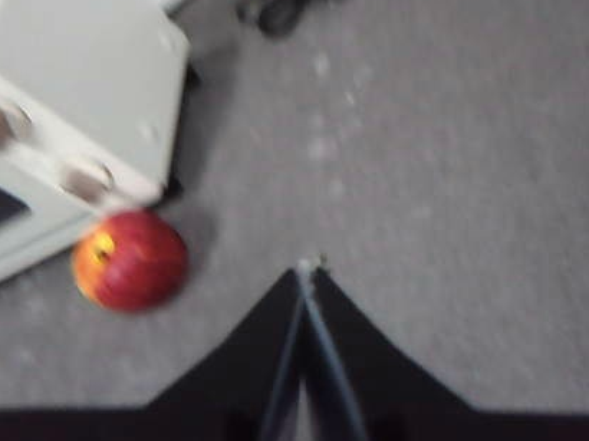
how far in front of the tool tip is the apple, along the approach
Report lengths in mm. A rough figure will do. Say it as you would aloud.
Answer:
two hundred sixty-six millimetres
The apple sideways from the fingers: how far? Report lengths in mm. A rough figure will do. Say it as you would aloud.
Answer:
one hundred eighteen millimetres to the left
